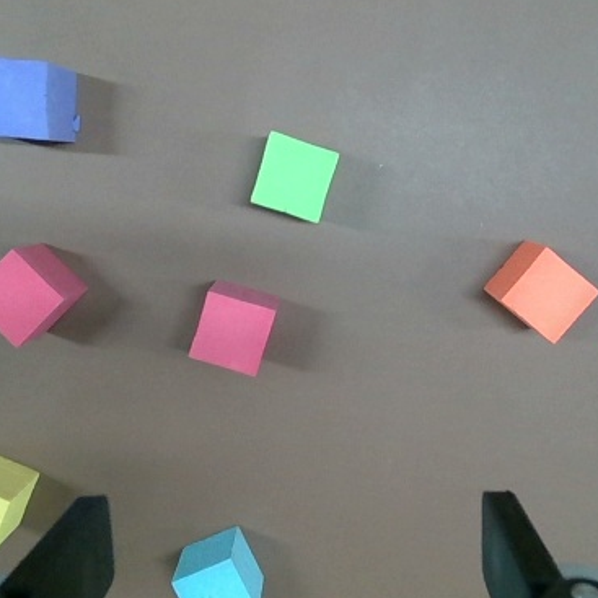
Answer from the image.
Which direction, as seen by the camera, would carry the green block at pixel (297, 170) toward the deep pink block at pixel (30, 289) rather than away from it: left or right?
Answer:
Left
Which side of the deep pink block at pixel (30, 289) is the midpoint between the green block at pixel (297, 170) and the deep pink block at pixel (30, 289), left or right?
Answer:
Right
